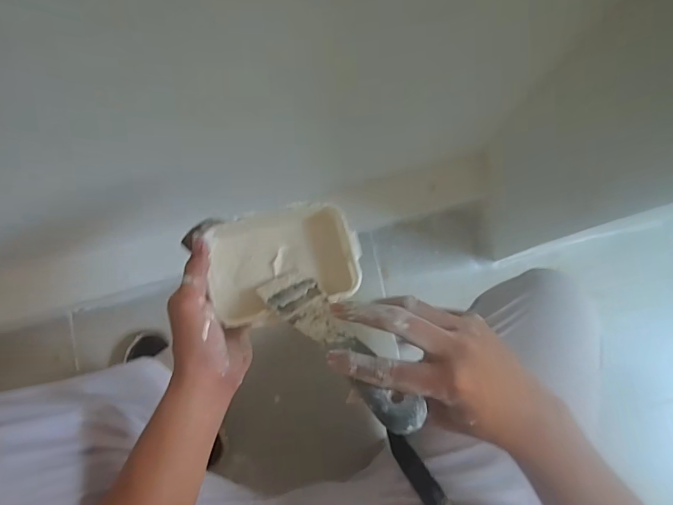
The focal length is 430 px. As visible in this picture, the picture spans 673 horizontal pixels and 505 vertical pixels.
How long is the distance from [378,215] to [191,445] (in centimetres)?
59.4

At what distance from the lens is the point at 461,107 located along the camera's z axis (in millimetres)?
821

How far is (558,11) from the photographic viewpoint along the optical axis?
68.3cm

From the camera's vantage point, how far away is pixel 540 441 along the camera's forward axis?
1.076 feet

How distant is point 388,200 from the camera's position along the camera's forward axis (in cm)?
86.5

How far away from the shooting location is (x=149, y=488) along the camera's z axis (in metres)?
0.340

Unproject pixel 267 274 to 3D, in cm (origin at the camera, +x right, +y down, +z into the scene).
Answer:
(-6.9, 2.2, 43.0)

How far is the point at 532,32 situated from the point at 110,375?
2.801 ft

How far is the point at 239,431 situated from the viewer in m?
0.886

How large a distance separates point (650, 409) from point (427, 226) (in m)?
0.564

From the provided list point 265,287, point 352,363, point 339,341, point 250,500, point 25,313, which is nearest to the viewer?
point 352,363

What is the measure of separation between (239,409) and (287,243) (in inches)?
23.34

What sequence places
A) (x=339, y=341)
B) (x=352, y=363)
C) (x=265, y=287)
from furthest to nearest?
(x=265, y=287) → (x=339, y=341) → (x=352, y=363)

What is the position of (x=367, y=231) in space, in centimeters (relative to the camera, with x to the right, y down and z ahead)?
(6.2, -4.1, 85.2)

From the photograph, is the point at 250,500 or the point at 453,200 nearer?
the point at 250,500

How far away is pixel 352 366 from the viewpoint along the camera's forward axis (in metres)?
0.303

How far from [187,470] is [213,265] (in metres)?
0.179

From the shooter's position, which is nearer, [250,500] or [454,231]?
[250,500]

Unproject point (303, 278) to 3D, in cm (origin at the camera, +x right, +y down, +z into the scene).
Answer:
(-3.2, 2.5, 41.5)

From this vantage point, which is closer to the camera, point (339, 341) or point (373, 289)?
point (339, 341)

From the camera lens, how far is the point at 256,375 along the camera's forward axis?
92.1 cm

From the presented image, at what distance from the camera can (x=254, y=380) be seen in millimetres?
917

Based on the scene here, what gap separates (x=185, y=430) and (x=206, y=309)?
100 mm
